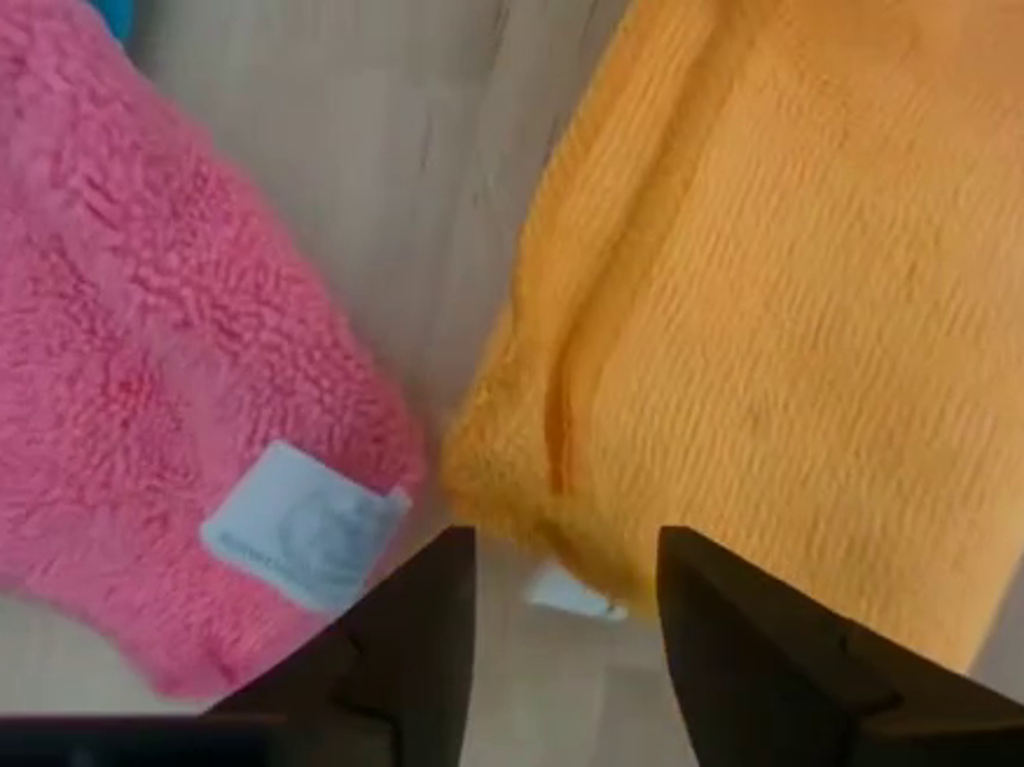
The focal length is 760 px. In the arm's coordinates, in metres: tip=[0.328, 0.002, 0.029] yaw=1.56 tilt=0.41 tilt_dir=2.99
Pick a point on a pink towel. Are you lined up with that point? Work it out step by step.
Pink towel: at (43, 328)
Going straight down, the gripper lands at: (565, 541)
Gap right in the picture ≈ -0.082 m
Gap up in the picture ≈ 0.034 m
Picture right, in the arm's axes = (cos(yaw), sin(yaw)) = (cos(1.56), sin(1.56)) = (0.011, 1.000)
Picture up, in the arm's axes = (-sin(yaw), cos(yaw)) = (-1.000, 0.011)
Move = gap right × picture right + gap up × picture up = -0.082 × (0.011, 1.000) + 0.034 × (-1.000, 0.011) = (-0.035, -0.082) m
Target = tip + move = (0.328, 0.002) + (-0.035, -0.082) = (0.293, -0.080) m
Length of the move = √((-0.035)² + (-0.082)²) = 0.089 m
Lined up (within 0.02 m)? 0.089 ≥ 0.02, so no
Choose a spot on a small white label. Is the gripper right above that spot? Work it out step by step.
Small white label: at (569, 592)
Going straight down, the gripper lands at: (565, 541)
Gap right in the picture ≈ 0.003 m
Gap up in the picture ≈ -0.012 m
Picture right, in the arm's axes = (cos(yaw), sin(yaw)) = (cos(1.56), sin(1.56)) = (0.011, 1.000)
Picture up, in the arm's axes = (-sin(yaw), cos(yaw)) = (-1.000, 0.011)
Move = gap right × picture right + gap up × picture up = 0.003 × (0.011, 1.000) + (-0.012) × (-1.000, 0.011) = (0.012, 0.003) m
Target = tip + move = (0.328, 0.002) + (0.012, 0.003) = (0.340, 0.005) m
Length of the move = √(0.012² + 0.003²) = 0.012 m
Lined up (within 0.02 m)? 0.012 < 0.02, so yes
